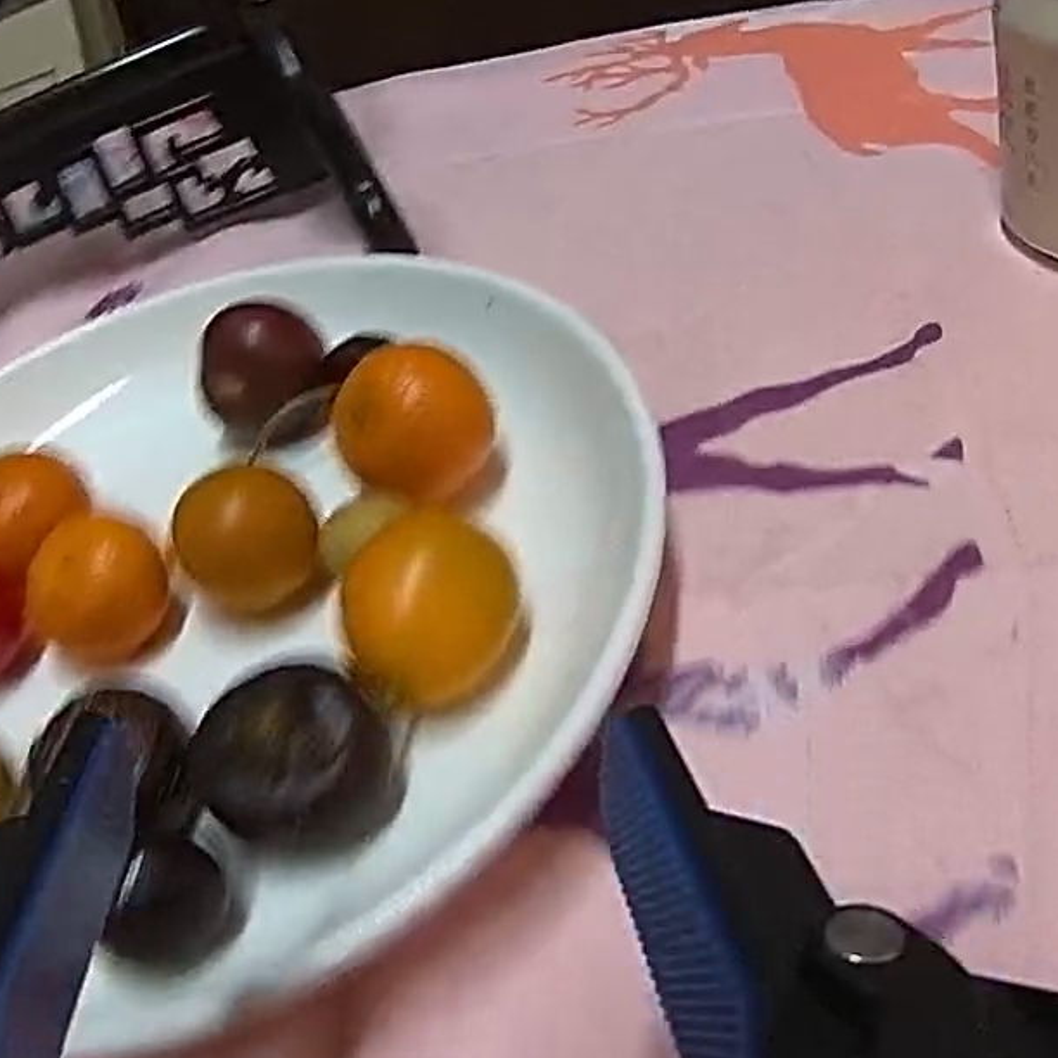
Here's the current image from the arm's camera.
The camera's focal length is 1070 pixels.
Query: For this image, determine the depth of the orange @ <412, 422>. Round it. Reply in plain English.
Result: Looks like 25 cm.
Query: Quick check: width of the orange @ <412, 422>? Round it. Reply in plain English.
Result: I'd put it at 4 cm.
